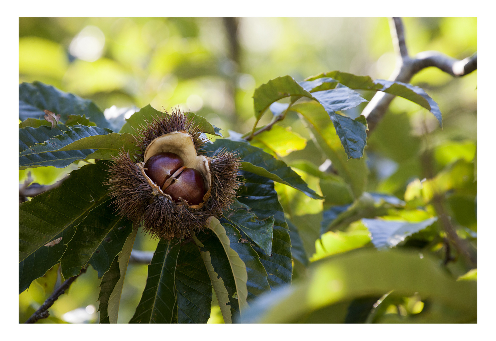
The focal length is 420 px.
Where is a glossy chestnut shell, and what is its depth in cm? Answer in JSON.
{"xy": [187, 187], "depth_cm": 25.8}
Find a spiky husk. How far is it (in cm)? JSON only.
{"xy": [160, 205], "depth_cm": 24.9}
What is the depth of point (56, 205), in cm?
26.6
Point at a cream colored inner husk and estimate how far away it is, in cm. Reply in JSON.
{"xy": [182, 151], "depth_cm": 27.2}
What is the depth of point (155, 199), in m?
0.250
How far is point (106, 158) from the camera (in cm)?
27.5
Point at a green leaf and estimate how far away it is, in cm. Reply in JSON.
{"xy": [370, 282], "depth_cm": 18.0}
